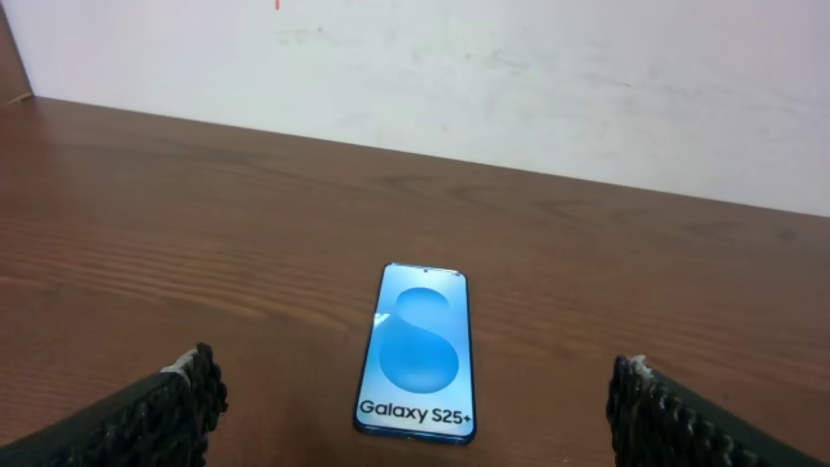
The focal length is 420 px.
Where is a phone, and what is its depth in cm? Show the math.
Pixel: (416, 391)
Edge pixels: (367, 346), (471, 358)
Size in pixels = sqrt((471 - 367)^2 + (358 - 346)^2) = 105 px
Actual size ≈ 7.4 cm
Depth = focal length * actual size / size in pixels = 420 * 7.4 / 105 = 29.6 cm
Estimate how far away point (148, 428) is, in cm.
7.5
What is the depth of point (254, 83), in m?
0.563
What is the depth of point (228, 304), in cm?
32.0
